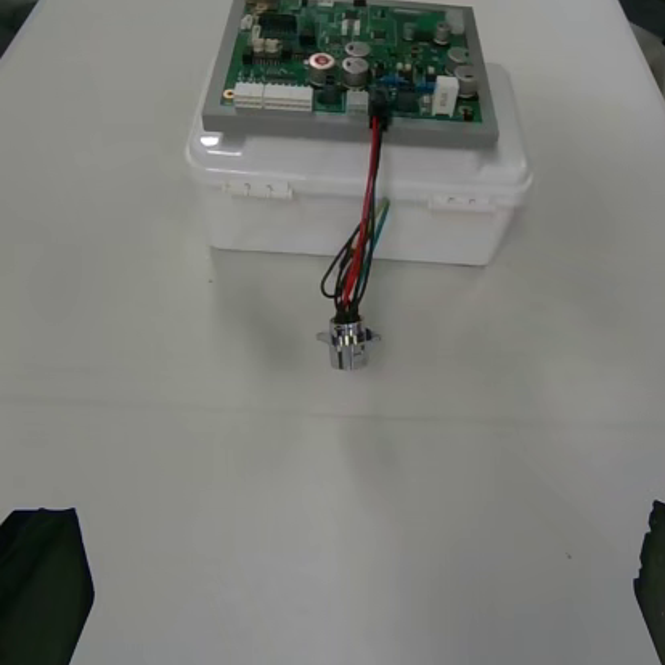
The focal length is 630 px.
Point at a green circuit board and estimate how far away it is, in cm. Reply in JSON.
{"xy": [405, 53], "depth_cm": 46.4}
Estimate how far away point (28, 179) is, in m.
0.550
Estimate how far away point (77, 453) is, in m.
0.404
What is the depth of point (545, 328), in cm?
50.0
